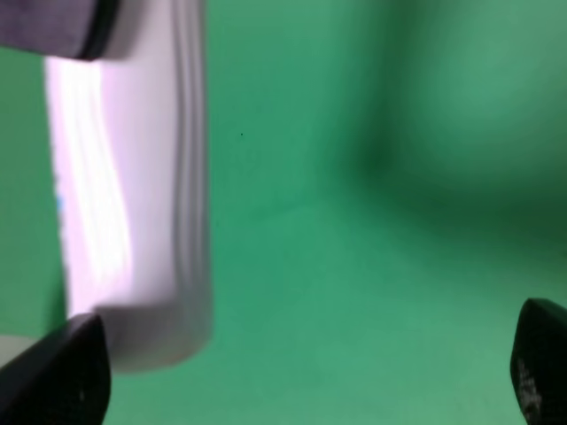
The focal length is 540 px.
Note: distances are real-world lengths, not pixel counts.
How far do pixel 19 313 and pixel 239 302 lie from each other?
0.17 m

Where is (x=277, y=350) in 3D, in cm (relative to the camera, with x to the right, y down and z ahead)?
(-0.2, 6.7, 25.6)

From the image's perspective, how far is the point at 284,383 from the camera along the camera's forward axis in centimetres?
25.1

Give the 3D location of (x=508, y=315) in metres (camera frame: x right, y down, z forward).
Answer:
(0.089, 0.042, 0.214)

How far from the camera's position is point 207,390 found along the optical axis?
10.54 inches

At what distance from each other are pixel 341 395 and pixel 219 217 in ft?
0.36

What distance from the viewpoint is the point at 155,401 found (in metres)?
0.28

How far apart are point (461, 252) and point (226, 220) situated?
0.12 metres

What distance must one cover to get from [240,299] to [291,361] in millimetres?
41

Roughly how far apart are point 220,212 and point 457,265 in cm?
12.6

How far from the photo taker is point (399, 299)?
0.23m

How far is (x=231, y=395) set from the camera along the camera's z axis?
262 millimetres

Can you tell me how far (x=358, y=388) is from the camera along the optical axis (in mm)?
234

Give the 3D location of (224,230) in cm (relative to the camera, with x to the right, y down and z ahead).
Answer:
(-3.1, 1.2, 28.7)

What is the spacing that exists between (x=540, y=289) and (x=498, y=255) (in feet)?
0.07

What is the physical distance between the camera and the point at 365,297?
0.24 meters

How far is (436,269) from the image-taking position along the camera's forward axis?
23.1 centimetres

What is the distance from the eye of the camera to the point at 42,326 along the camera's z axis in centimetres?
33.5
